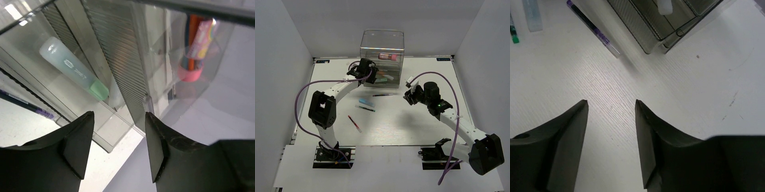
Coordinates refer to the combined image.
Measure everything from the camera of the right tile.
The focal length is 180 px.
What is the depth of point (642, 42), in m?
0.268
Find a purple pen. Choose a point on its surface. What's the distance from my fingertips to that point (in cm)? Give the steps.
Where the fingertips would meet: at (611, 104), depth ≈ 14.9 cm
Purple pen: at (593, 29), depth ≈ 32.8 cm
Ahead = object depth - fingertip depth = 32.8 - 14.9 = 17.9 cm
Right of the fingertips ≈ -4.0 cm
Down from the fingertips ≈ -11.8 cm
Distance = sqrt(ahead^2 + right^2 + down^2) = sqrt(17.9^2 + (-4.0)^2 + (-11.8)^2) = 21.8 cm
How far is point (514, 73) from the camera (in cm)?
29.1
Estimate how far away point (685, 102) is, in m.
0.332
